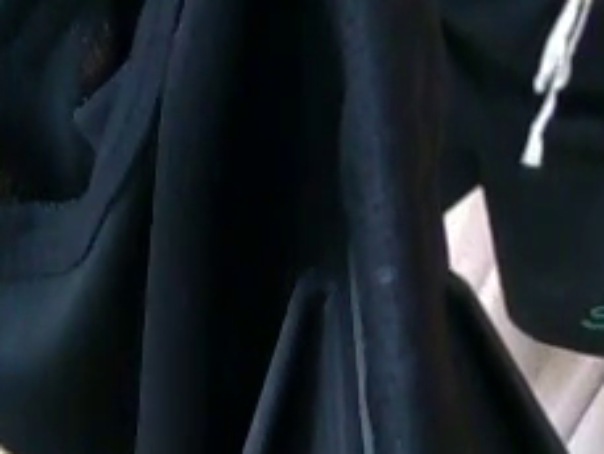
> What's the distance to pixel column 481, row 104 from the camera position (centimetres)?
About 61.3 cm.
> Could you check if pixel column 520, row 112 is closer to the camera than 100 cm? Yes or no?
Yes.
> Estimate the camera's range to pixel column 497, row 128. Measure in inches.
About 24.5 in.
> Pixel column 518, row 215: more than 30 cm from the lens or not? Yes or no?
Yes.
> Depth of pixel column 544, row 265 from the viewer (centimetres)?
About 66.0 cm.
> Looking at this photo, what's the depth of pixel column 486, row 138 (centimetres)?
About 63.3 cm.
